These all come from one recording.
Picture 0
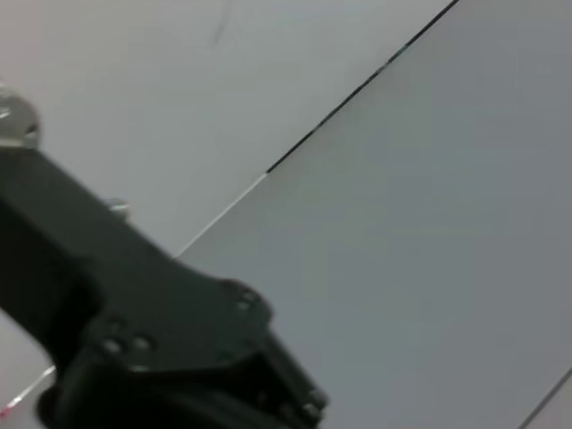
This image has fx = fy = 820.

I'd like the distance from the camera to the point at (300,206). about 87.4 cm
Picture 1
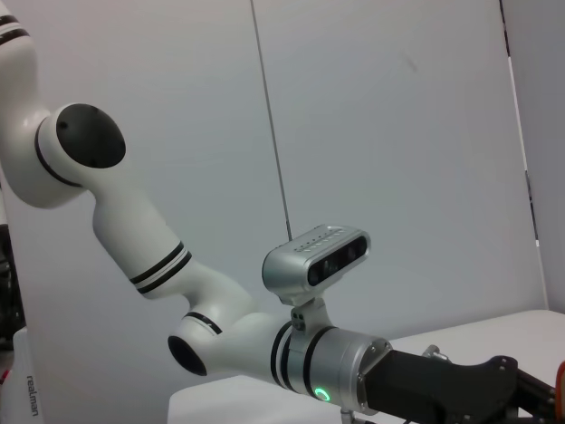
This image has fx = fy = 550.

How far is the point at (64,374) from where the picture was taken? about 82.0 cm
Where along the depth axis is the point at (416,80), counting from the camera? about 89.1 cm
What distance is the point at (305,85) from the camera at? about 86.5 cm
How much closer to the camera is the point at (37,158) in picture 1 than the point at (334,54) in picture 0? 37.5 cm
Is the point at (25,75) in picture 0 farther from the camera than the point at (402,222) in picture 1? no
